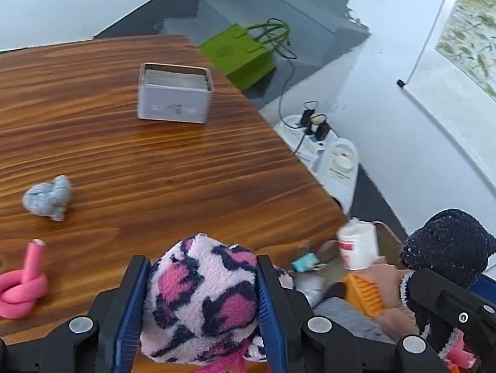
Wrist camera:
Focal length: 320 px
[request] Which way would a fan aimed from the pink leopard-print fleece pouch at the grey rolled sock at <48, 199> push the air, left or right as seen by the camera?
A. left B. right
[reply] A
[request] Suppose a life-size photo of the grey rolled sock at <48, 199> is scaled to the real-world size of the grey metal tin at <175, 93>. Does it get reduced?
A. no B. yes
[reply] A
[request] Would the knotted pink foam roller be in the half of this photo touching the neighbouring image if the neighbour went on the right?
A. no B. yes
[reply] A
[request] With the camera turned upside down around its lens axis, which side of the grey rolled sock at <48, 199> would the pink leopard-print fleece pouch be on, right or left?
A. left B. right
[reply] A
